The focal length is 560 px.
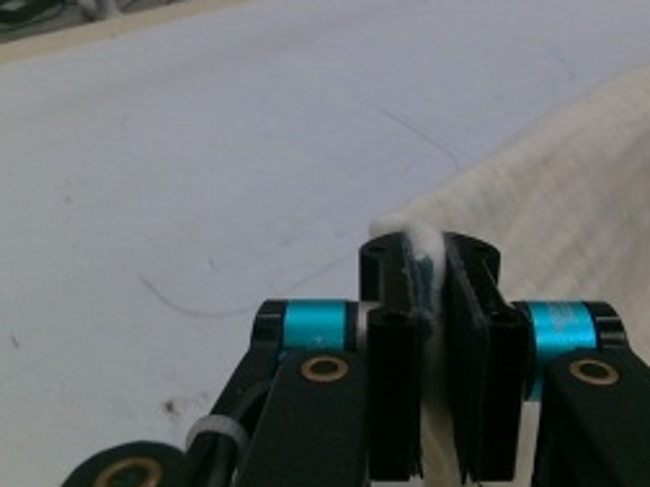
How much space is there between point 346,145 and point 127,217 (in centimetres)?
10.3

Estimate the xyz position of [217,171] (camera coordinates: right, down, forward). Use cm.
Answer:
(-4.6, -3.1, 24.8)

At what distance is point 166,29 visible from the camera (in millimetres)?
358

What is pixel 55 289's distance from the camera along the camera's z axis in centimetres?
19.7

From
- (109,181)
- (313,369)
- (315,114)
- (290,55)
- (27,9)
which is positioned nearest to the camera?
(313,369)

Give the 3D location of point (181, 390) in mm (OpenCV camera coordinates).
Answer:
(-42, 44, 168)

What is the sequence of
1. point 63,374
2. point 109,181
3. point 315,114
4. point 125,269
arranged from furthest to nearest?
point 315,114, point 109,181, point 125,269, point 63,374

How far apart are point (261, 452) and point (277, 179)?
0.196 m

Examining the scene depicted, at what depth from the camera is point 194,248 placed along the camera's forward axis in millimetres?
213

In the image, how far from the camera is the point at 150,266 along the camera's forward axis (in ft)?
0.675

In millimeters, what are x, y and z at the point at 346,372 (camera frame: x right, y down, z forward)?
(3, 16, 68)

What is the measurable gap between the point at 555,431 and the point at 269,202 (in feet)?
0.589

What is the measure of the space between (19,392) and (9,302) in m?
0.038

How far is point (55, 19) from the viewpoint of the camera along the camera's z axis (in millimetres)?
1922

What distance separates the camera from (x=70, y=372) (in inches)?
6.81

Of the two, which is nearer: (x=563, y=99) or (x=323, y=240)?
(x=323, y=240)

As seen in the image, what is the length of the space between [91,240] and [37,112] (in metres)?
0.106

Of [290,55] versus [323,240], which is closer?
[323,240]

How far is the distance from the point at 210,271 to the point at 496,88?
0.661 feet

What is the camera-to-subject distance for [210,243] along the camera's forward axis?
214 millimetres

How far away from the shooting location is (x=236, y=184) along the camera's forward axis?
0.241m

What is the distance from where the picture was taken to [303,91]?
0.303 meters

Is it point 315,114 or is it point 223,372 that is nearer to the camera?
point 223,372
